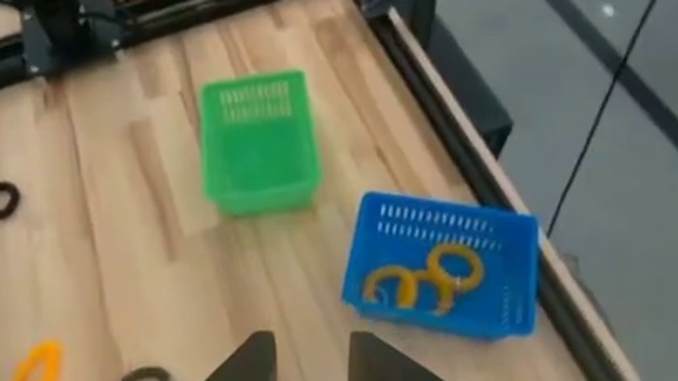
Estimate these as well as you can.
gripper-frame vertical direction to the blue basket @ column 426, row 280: down
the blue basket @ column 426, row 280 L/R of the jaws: right
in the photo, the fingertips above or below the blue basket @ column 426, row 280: below
